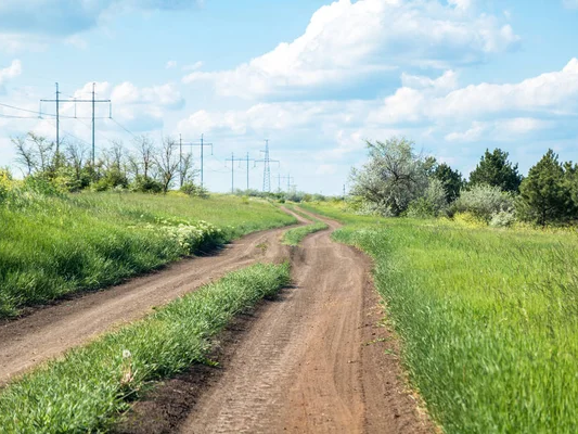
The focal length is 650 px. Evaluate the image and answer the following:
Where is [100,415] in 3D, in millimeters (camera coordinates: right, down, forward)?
(-1697, 1781, 5825)

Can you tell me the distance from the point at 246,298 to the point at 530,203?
2540 inches

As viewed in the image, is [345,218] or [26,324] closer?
[26,324]

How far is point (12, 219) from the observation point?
15849 millimetres

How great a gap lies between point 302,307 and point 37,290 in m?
5.41

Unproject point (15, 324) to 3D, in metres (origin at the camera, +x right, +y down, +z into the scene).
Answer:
(-4.66, 1.84, 11.04)

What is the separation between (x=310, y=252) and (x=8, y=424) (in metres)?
20.3

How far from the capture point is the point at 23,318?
37.9ft

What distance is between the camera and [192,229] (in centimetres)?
2581

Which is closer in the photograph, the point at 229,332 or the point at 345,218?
the point at 229,332

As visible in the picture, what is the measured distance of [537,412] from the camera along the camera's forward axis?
4417 mm

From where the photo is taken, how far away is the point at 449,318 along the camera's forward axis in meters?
7.45

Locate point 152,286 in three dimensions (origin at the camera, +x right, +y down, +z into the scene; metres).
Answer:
(-3.31, 1.69, 15.67)

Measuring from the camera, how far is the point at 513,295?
8462mm

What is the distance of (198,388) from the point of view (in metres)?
7.45

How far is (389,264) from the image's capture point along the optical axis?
667 inches

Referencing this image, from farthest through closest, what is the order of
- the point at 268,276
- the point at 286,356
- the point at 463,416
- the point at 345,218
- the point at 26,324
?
the point at 345,218, the point at 268,276, the point at 26,324, the point at 286,356, the point at 463,416

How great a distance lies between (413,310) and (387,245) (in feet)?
46.9

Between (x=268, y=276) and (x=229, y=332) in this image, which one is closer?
(x=229, y=332)

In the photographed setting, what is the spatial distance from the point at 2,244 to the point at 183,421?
8.74 meters

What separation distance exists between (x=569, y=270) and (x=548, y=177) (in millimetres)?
63325

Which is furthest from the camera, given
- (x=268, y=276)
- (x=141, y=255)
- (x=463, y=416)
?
(x=141, y=255)

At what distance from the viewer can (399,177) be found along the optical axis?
238 ft
